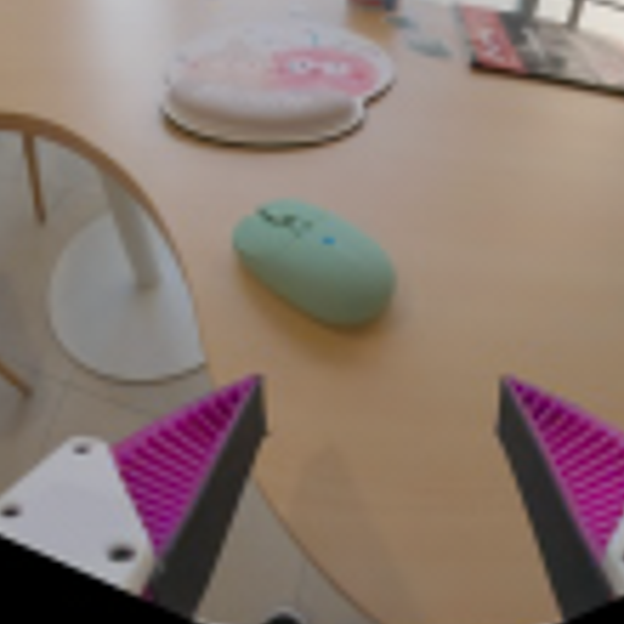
Which of these is closer to the viewer: the spot at <399, 473> or the spot at <405, 116>? -> spot at <399, 473>
Report the depth value at the spot at <371, 275>. [centimeters] Leave out the unit. -> 25.9
how far between the spot at <309, 331> and the spot at <371, 343>
[centimeters] Leave out the unit. -> 3.4
Any idea how far the spot at <411, 337> is from the spot at <371, 275> in centimeters? Leave out the unit. -> 4.1
What's the camera's distance to the spot at <371, 343> in centimeters? Leave out the unit. -> 26.4
Check: the spot at <411, 337> nearer than 10 cm to camera? -> Nope
Could you tell me how far apart the spot at <405, 116> and the spot at <399, 473> really are in centimeters? Leave out the unit. -> 30.1
